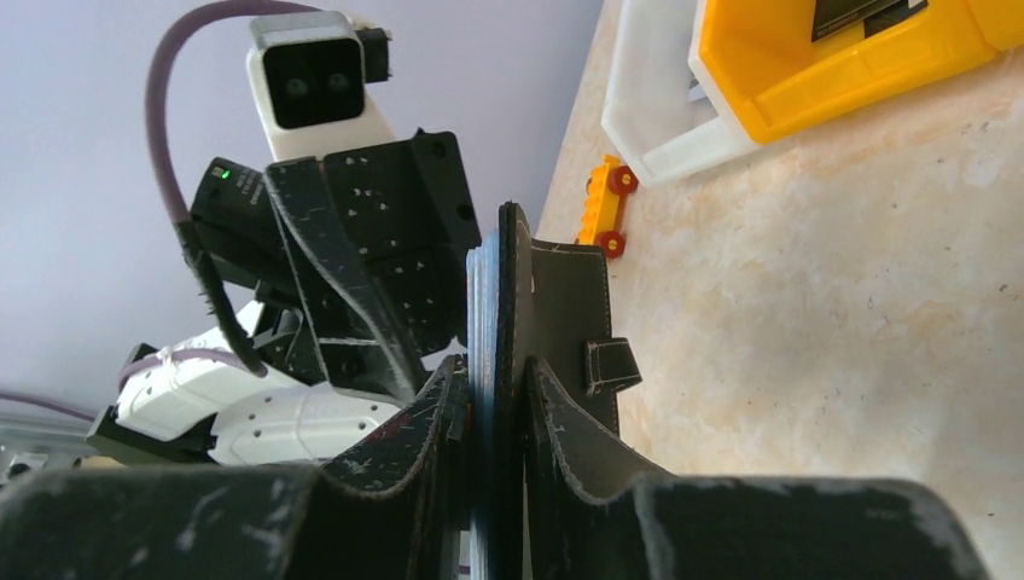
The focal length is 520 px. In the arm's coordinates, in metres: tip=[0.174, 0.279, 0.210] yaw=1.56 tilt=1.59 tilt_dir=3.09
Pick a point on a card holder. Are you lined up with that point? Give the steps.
Card holder: pixel (568, 314)
Where the gripper would land if it went straight down: (964, 474)
Gap right in the picture ≈ 0.000 m
Gap up in the picture ≈ 0.027 m
Picture right, in the arm's axes = (cos(yaw), sin(yaw)) = (cos(1.56), sin(1.56)) = (0.011, 1.000)
Picture up, in the arm's axes = (-sin(yaw), cos(yaw)) = (-1.000, 0.011)
Move = gap right · picture right + gap up · picture up = 0.000 · (0.011, 1.000) + 0.027 · (-1.000, 0.011) = (-0.027, 0.000) m
New position = tip + move = (0.174, 0.279) + (-0.027, 0.000) = (0.147, 0.279) m
Length of the move = √((-0.027)² + 0.000²) = 0.027 m
Lined up (within 0.02 m)? 0.027 ≥ 0.02, so no
